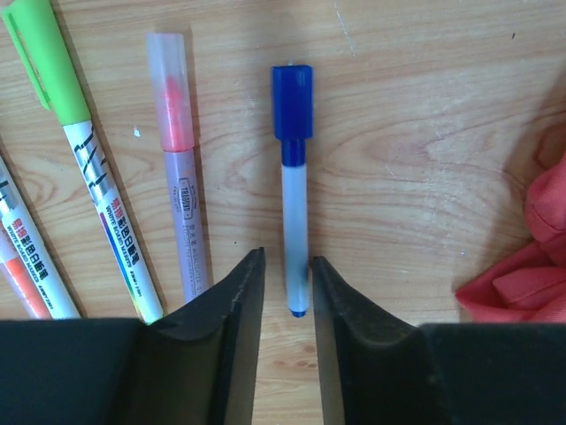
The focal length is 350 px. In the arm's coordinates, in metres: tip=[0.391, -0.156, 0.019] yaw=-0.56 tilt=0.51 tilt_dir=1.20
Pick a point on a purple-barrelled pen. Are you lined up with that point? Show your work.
Purple-barrelled pen: pixel (181, 195)
Where the gripper would land: (286, 258)
Error right in the picture ~ -0.040 m
Error up in the picture ~ 0.029 m
Picture right, in the arm's axes = (cos(yaw), sin(yaw)) = (cos(-0.56), sin(-0.56)) = (0.847, -0.531)
Picture up, in the arm's axes = (-sin(yaw), cos(yaw)) = (0.531, 0.847)
Move = error right * picture right + error up * picture up = -0.040 * (0.847, -0.531) + 0.029 * (0.531, 0.847) = (-0.018, 0.046) m
New position = tip + move = (0.391, -0.156) + (-0.018, 0.046) = (0.373, -0.110) m
Distance to move = sqrt((-0.018)**2 + 0.046**2) = 0.049 m
Lined up (within 0.02 m)? 0.049 >= 0.02, so no
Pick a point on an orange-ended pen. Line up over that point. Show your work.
Orange-ended pen: pixel (22, 274)
Where the gripper would land: (286, 258)
Error right in the picture ~ -0.126 m
Error up in the picture ~ -0.016 m
Picture right, in the arm's axes = (cos(yaw), sin(yaw)) = (cos(-0.56), sin(-0.56)) = (0.847, -0.531)
Picture up, in the arm's axes = (-sin(yaw), cos(yaw)) = (0.531, 0.847)
Move = error right * picture right + error up * picture up = -0.126 * (0.847, -0.531) + (-0.016) * (0.531, 0.847) = (-0.115, 0.053) m
New position = tip + move = (0.391, -0.156) + (-0.115, 0.053) = (0.276, -0.103) m
Distance to move = sqrt((-0.115)**2 + 0.053**2) = 0.127 m
Lined up before moving (within 0.02 m)? 0.127 >= 0.02, so no
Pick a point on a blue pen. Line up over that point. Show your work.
Blue pen: pixel (294, 204)
Where the gripper would land: (286, 258)
Error right in the picture ~ 0.004 m
Error up in the picture ~ 0.028 m
Picture right, in the arm's axes = (cos(yaw), sin(yaw)) = (cos(-0.56), sin(-0.56)) = (0.847, -0.531)
Picture up, in the arm's axes = (-sin(yaw), cos(yaw)) = (0.531, 0.847)
Move = error right * picture right + error up * picture up = 0.004 * (0.847, -0.531) + 0.028 * (0.531, 0.847) = (0.018, 0.022) m
New position = tip + move = (0.391, -0.156) + (0.018, 0.022) = (0.409, -0.134) m
Distance to move = sqrt(0.018**2 + 0.022**2) = 0.028 m
Lined up before moving (within 0.02 m)? 0.028 >= 0.02, so no
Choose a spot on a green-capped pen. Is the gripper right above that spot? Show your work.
Green-capped pen: pixel (80, 159)
Where the gripper would land: (286, 258)
Error right in the picture ~ -0.080 m
Error up in the picture ~ 0.042 m
Picture right, in the arm's axes = (cos(yaw), sin(yaw)) = (cos(-0.56), sin(-0.56)) = (0.847, -0.531)
Picture up, in the arm's axes = (-sin(yaw), cos(yaw)) = (0.531, 0.847)
Move = error right * picture right + error up * picture up = -0.080 * (0.847, -0.531) + 0.042 * (0.531, 0.847) = (-0.045, 0.078) m
New position = tip + move = (0.391, -0.156) + (-0.045, 0.078) = (0.346, -0.078) m
Distance to move = sqrt((-0.045)**2 + 0.078**2) = 0.090 m
Lined up (within 0.02 m)? 0.090 >= 0.02, so no
